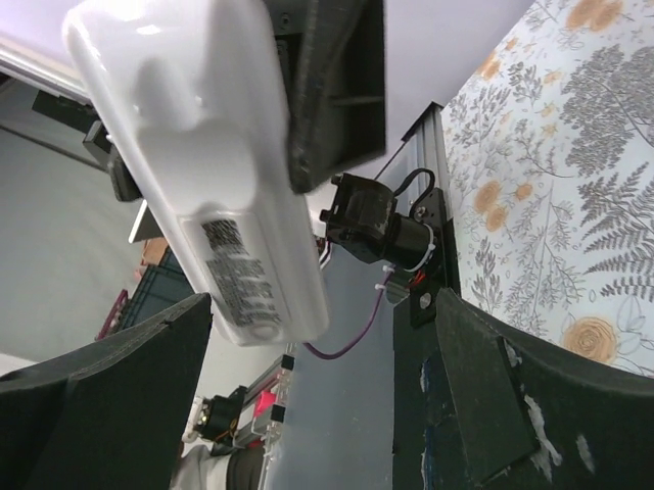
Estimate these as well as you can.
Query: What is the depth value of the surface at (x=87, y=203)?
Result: It's about 237.0 centimeters away.
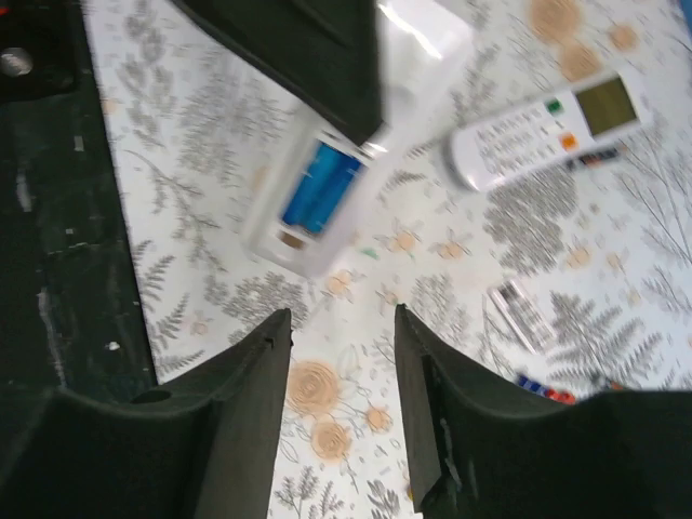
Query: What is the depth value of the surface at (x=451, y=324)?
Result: It's about 31.1 centimeters away.
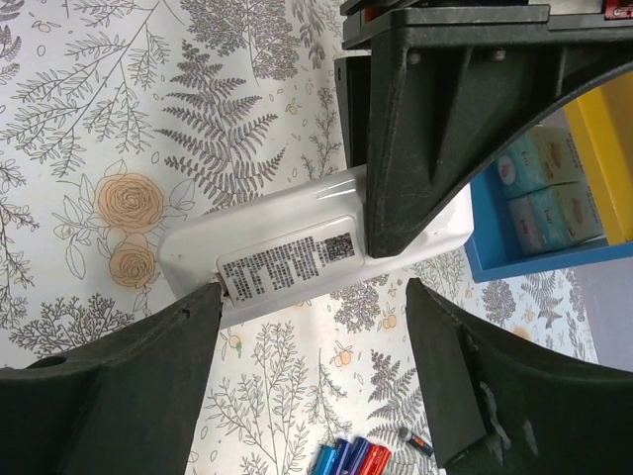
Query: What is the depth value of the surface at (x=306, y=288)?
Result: It's about 15.9 centimeters away.
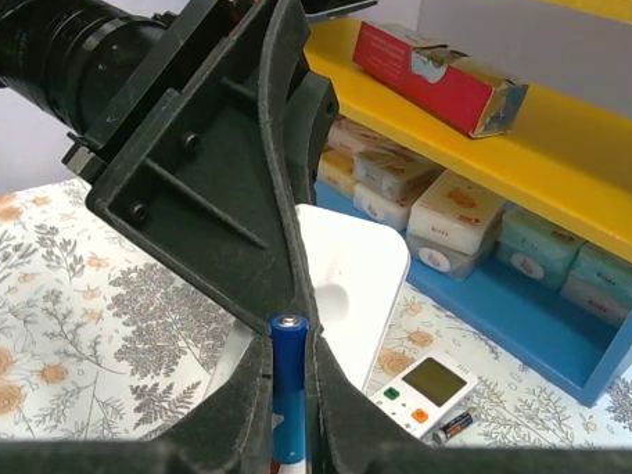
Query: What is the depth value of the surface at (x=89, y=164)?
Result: It's about 17.3 centimeters away.
